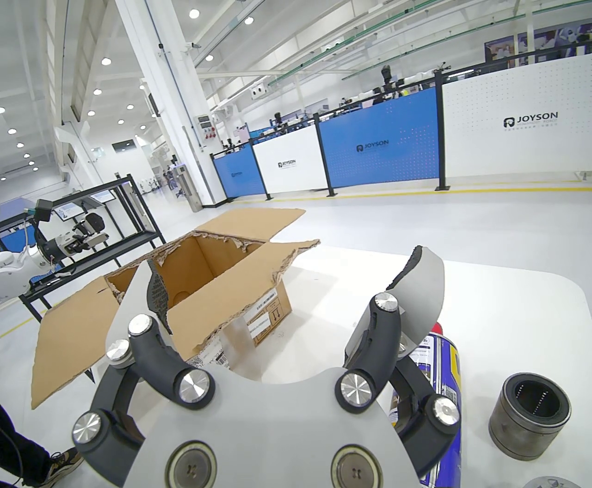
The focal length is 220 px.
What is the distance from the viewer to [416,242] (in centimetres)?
165.5

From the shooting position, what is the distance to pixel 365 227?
211.3cm

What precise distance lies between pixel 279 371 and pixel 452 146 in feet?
8.952

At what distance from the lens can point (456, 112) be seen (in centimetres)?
195.3

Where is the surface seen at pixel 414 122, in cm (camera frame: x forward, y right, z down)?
(223.3, 141.6, -123.4)

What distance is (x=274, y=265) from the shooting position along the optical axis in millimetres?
306

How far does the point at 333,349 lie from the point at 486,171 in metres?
2.694

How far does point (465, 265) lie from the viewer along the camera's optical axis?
412 millimetres

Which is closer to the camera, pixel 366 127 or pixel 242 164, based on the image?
pixel 366 127

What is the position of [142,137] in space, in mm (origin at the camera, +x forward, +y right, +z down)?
(5354, -3307, -2466)

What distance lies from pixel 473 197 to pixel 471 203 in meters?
0.153

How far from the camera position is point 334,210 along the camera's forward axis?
274.2 centimetres

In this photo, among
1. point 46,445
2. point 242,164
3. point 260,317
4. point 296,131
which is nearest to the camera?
point 260,317

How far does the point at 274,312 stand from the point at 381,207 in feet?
7.686

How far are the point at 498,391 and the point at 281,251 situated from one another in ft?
1.039

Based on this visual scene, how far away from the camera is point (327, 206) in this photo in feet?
9.648

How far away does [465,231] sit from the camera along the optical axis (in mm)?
1574

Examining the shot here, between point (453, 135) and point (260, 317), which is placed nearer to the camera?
point (260, 317)

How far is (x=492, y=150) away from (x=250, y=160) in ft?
10.972

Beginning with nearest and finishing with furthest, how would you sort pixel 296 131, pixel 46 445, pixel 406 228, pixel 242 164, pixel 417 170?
pixel 46 445
pixel 406 228
pixel 417 170
pixel 296 131
pixel 242 164

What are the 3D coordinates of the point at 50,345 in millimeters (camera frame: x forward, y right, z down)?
(290, -308, 143)

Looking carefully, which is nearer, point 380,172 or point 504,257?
point 504,257

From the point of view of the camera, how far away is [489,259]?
1277mm
